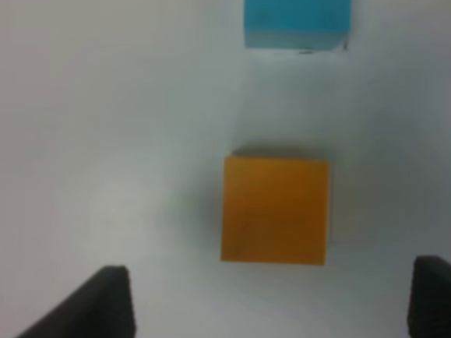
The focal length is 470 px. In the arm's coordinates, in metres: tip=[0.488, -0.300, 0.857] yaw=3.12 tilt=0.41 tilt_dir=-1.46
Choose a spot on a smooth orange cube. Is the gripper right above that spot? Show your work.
Smooth orange cube: at (276, 198)
Where the gripper would land: (260, 243)
Error right in the picture: about 0.007 m
Error up in the picture: about 0.018 m
Picture right, in the arm's axes = (cos(yaw), sin(yaw)) = (cos(3.12), sin(3.12)) = (-1.000, 0.022)
Picture up, in the arm's axes = (-sin(yaw), cos(yaw)) = (-0.022, -1.000)
Move = error right * picture right + error up * picture up = 0.007 * (-1.000, 0.022) + 0.018 * (-0.022, -1.000) = (-0.007, -0.018) m
Target = tip + move = (0.488, -0.300) + (-0.007, -0.018) = (0.481, -0.318) m
Length of the move = sqrt((-0.007)^2 + (-0.018)^2) = 0.019 m
Lined up (within 0.02 m)? 0.019 < 0.02, so yes
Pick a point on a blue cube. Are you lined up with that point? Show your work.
Blue cube: at (301, 13)
Where the gripper would land: (260, 243)
Error right in the picture: about 0.016 m
Error up in the picture: about 0.088 m
Picture right, in the arm's axes = (cos(yaw), sin(yaw)) = (cos(3.12), sin(3.12)) = (-1.000, 0.022)
Picture up, in the arm's axes = (-sin(yaw), cos(yaw)) = (-0.022, -1.000)
Move = error right * picture right + error up * picture up = 0.016 * (-1.000, 0.022) + 0.088 * (-0.022, -1.000) = (-0.018, -0.088) m
Target = tip + move = (0.488, -0.300) + (-0.018, -0.088) = (0.470, -0.388) m
Length of the move = sqrt((-0.018)^2 + (-0.088)^2) = 0.090 m
Lined up (within 0.02 m)? 0.090 >= 0.02, so no
